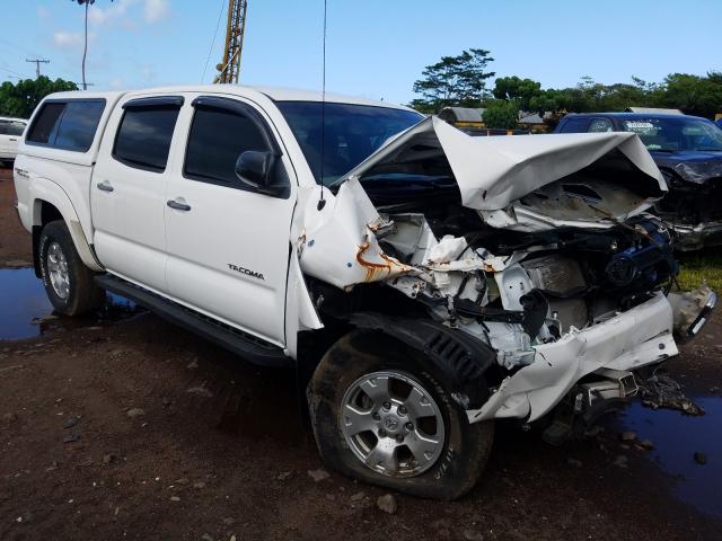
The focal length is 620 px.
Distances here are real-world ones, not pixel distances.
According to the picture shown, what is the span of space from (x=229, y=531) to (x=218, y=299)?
4.61 ft

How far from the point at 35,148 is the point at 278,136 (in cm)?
352

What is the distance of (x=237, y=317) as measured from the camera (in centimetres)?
363

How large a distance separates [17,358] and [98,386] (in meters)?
0.93

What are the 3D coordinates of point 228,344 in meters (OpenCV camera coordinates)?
(-0.77, 0.43, 3.59)

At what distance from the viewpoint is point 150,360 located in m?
4.77

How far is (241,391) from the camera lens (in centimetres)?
425

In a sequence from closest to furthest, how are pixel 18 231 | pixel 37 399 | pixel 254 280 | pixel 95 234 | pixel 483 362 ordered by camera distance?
pixel 483 362 < pixel 254 280 < pixel 37 399 < pixel 95 234 < pixel 18 231

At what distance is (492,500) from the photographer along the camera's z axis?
9.91 feet

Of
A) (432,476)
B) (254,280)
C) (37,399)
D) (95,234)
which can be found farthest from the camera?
(95,234)

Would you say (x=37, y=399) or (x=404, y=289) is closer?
(x=404, y=289)

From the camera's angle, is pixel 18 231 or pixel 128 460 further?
pixel 18 231

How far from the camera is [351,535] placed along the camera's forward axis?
2758mm

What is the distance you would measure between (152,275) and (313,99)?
1.65 m

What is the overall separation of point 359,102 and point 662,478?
2.97m

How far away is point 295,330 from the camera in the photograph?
3254 millimetres

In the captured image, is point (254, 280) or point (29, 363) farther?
point (29, 363)

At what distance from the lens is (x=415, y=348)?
2695mm

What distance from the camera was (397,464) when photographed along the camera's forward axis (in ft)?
9.87

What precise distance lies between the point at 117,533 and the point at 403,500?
4.30 feet

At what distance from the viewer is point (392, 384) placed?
295 cm

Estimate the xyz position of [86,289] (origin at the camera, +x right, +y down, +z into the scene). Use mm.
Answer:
(-2412, 163, 5414)

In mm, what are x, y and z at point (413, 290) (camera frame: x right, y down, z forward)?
(234, 88, 2752)
